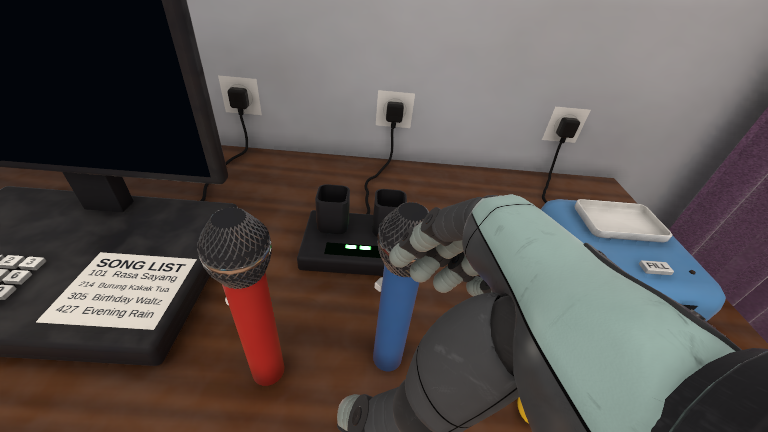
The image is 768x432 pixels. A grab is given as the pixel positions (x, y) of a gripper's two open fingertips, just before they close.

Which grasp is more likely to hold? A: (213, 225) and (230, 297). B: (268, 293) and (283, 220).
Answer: A

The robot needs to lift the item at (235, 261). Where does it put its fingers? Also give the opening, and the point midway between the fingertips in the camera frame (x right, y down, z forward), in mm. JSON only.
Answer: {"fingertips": [[180, 246], [288, 260]], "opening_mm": 86, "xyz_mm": [-117, 30, 267]}

